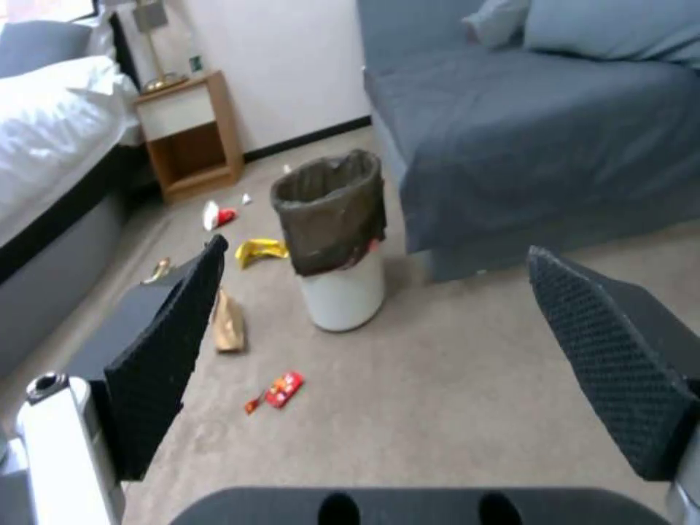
Input: What's the depth to point (453, 63) (millimetres)?
Output: 1243 mm
Input: From where this photo was taken, how far away is point (284, 93) (millimetres)?
Output: 2015 mm
Input: Along the viewing direction, how far away is point (402, 140) (millimetres)?
Output: 816 mm
Input: Taking depth into account, what's the distance between point (79, 322) and point (284, 93) (millimetres)?
Output: 1325 mm
Input: How far away from the viewer does point (616, 474) sit (millimetres)?
Output: 468 mm
